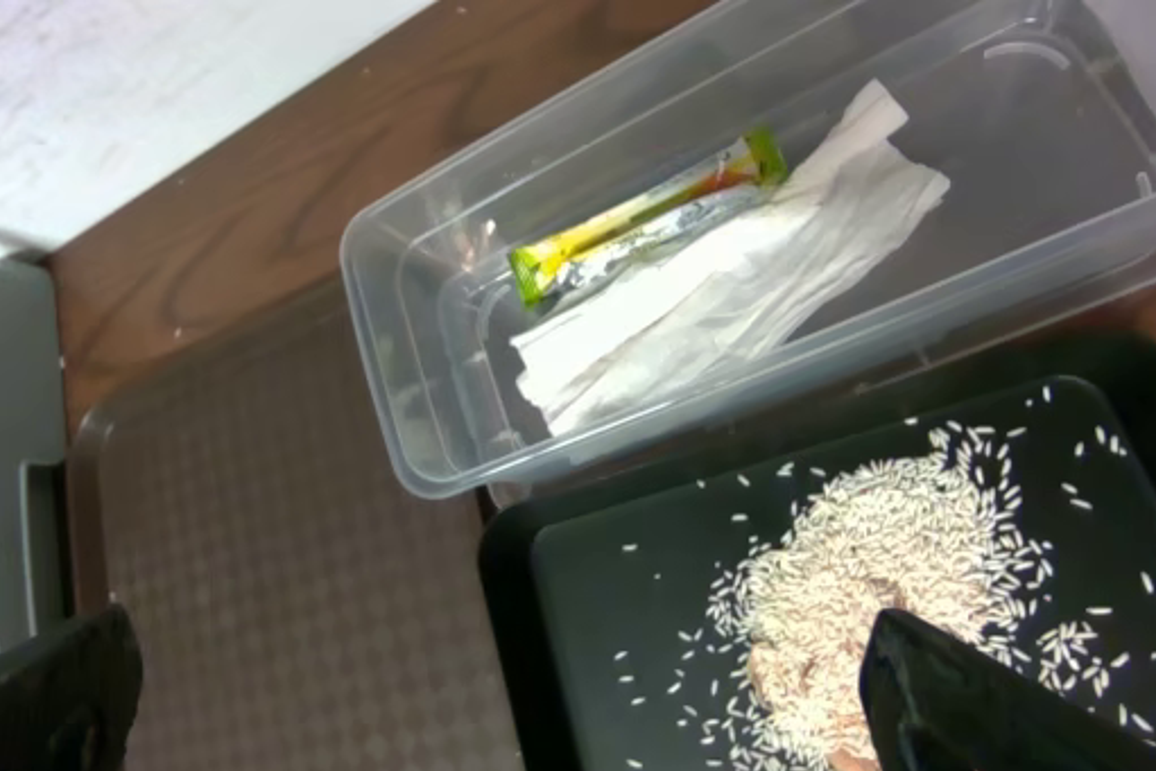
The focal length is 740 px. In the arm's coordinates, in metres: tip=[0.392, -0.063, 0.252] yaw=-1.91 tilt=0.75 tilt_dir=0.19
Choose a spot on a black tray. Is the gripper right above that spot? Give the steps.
Black tray: pixel (591, 600)
Going straight down, the gripper lands at: (745, 591)
Error right in the image: about -0.071 m
Error up in the image: about -0.006 m
Image right, in the arm's axes = (cos(yaw), sin(yaw)) = (cos(-1.91), sin(-1.91)) = (-0.333, -0.943)
Image up, in the arm's axes = (-sin(yaw), cos(yaw)) = (0.943, -0.333)
Move = error right * image right + error up * image up = -0.071 * (-0.333, -0.943) + (-0.006) * (0.943, -0.333) = (0.018, 0.069) m
Goal = tip + move = (0.392, -0.063) + (0.018, 0.069) = (0.410, 0.006) m
Distance to move = sqrt(0.018^2 + 0.069^2) = 0.071 m
Lined up (within 0.02 m)? 0.071 >= 0.02, so no
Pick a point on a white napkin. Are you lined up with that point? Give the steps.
White napkin: pixel (702, 308)
Going straight down, the gripper lands at: (745, 591)
Error right in the image: about -0.010 m
Error up in the image: about 0.127 m
Image right, in the arm's axes = (cos(yaw), sin(yaw)) = (cos(-1.91), sin(-1.91)) = (-0.333, -0.943)
Image up, in the arm's axes = (-sin(yaw), cos(yaw)) = (0.943, -0.333)
Move = error right * image right + error up * image up = -0.010 * (-0.333, -0.943) + 0.127 * (0.943, -0.333) = (0.123, -0.033) m
Goal = tip + move = (0.392, -0.063) + (0.123, -0.033) = (0.515, -0.096) m
Distance to move = sqrt(0.123^2 + (-0.033)^2) = 0.127 m
Lined up (within 0.02 m)? 0.127 >= 0.02, so no
